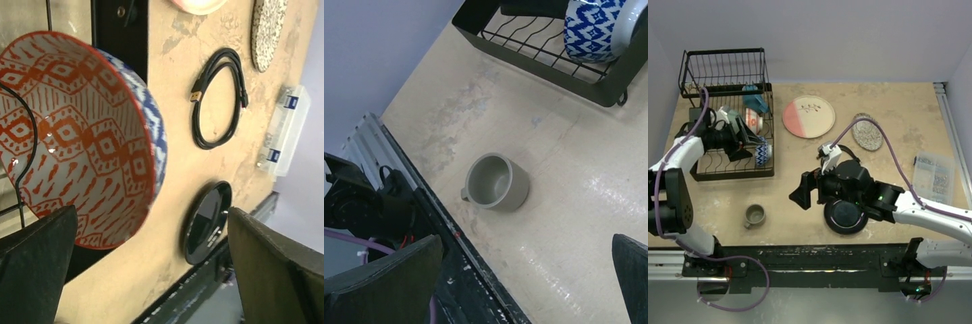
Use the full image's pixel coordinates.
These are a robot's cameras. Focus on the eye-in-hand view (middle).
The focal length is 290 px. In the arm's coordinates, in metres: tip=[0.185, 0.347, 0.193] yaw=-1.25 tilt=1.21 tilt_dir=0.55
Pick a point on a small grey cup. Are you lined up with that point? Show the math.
Small grey cup: at (496, 181)
Spot straight below the gripper: (618, 264)
Gap right in the picture ~ -0.140 m
Gap up in the picture ~ 0.108 m
Picture right, in the arm's axes = (cos(yaw), sin(yaw)) = (cos(-1.25), sin(-1.25)) = (0.315, -0.949)
Picture up, in the arm's axes = (-sin(yaw), cos(yaw)) = (0.949, 0.315)
Move = gap right * picture right + gap up * picture up = -0.140 * (0.315, -0.949) + 0.108 * (0.949, 0.315) = (0.058, 0.167) m
Goal = tip + move = (0.185, 0.347) + (0.058, 0.167) = (0.243, 0.514) m
Length of the move = sqrt(0.058**2 + 0.167**2) = 0.177 m
Lined up (within 0.02 m)? 0.177 >= 0.02, so no
